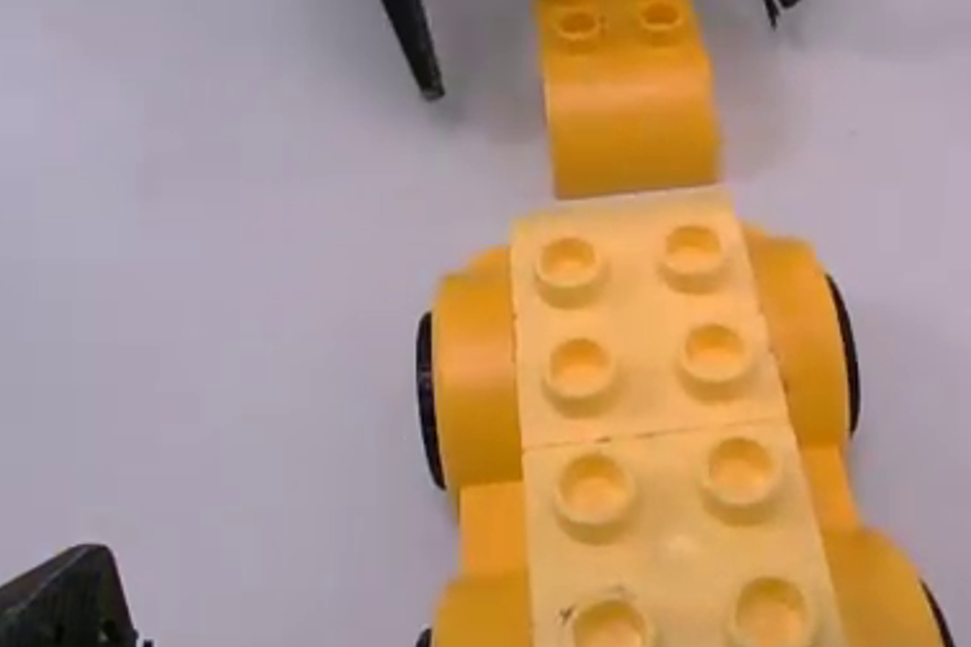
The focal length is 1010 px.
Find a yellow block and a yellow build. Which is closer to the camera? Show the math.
Yellow block: pixel (625, 62), depth ≈ 19.2 cm
Yellow build: pixel (676, 643), depth ≈ 10.1 cm
Compare the depths: 10.1 < 19.2
Closer: yellow build
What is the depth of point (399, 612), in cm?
14.4
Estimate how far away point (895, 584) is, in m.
0.11
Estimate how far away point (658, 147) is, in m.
0.19
